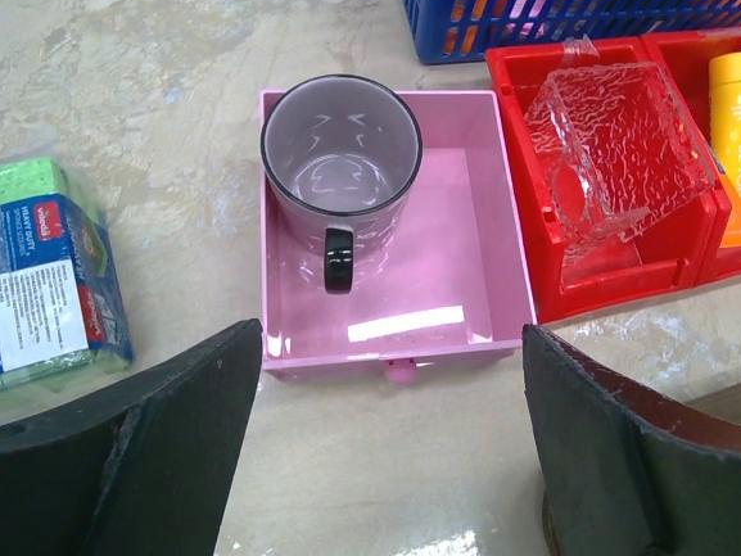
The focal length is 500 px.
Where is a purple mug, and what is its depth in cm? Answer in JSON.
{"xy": [340, 165], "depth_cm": 34.9}
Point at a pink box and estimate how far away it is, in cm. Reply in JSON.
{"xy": [384, 325], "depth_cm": 33.5}
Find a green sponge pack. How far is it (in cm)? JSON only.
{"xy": [50, 274], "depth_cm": 25.5}
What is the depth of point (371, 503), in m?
0.301
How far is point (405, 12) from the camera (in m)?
0.430
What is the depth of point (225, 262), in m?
0.335
